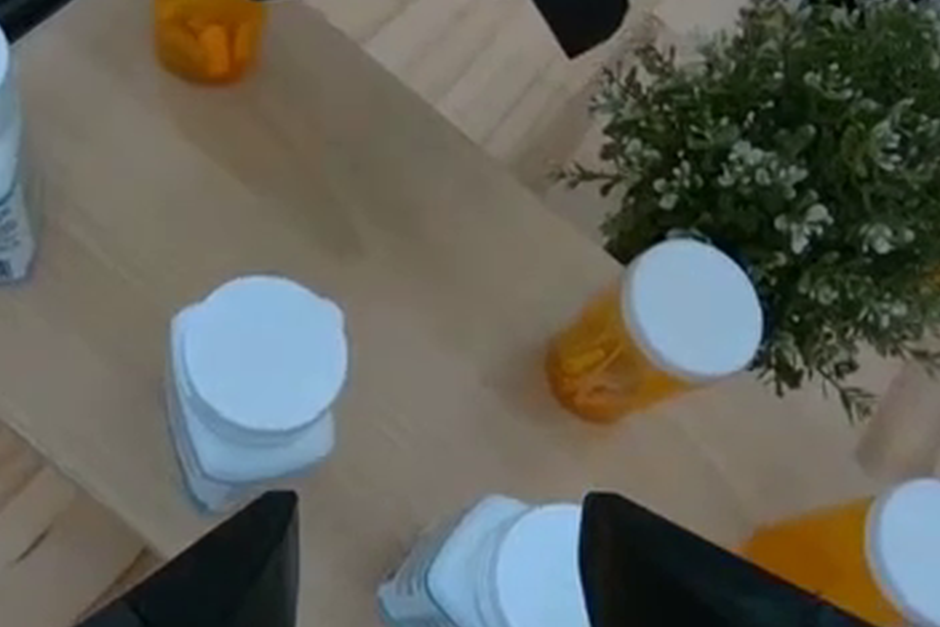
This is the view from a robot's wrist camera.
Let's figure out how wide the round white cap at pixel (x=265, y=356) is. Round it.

4cm

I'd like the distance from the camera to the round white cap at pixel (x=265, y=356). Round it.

21cm

